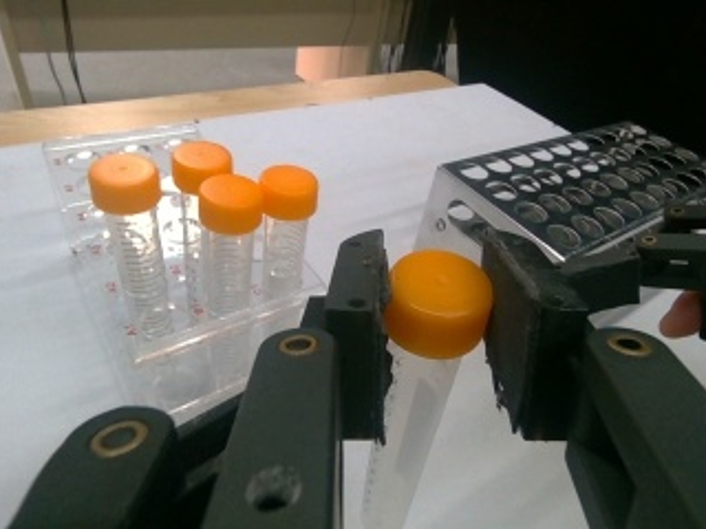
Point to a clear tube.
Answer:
[435,300]

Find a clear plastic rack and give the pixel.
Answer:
(142,265)

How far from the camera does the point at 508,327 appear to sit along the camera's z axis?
8.8cm

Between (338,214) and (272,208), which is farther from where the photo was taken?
(338,214)

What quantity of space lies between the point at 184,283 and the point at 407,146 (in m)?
0.321

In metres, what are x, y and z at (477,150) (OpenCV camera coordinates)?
(0.128, -0.116, 0.481)

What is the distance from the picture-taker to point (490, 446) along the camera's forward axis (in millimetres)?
234

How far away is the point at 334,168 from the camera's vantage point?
0.414 metres

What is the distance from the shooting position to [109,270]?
0.193m

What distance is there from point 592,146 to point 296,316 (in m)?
0.280

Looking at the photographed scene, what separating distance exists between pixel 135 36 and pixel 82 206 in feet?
4.745

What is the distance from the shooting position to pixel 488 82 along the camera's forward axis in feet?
4.652

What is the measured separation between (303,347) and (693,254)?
156 millimetres

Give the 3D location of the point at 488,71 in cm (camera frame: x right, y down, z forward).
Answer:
(40.5, -57.5, 139.3)

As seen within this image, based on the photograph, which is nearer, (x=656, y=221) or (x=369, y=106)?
(x=656, y=221)

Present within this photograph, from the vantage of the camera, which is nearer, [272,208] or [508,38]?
[272,208]

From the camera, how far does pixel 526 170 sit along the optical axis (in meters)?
0.305

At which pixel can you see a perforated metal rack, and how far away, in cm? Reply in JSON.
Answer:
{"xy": [587, 181], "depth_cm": 30.9}

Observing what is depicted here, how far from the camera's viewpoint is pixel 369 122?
49.3 cm

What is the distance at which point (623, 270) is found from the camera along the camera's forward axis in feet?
0.560
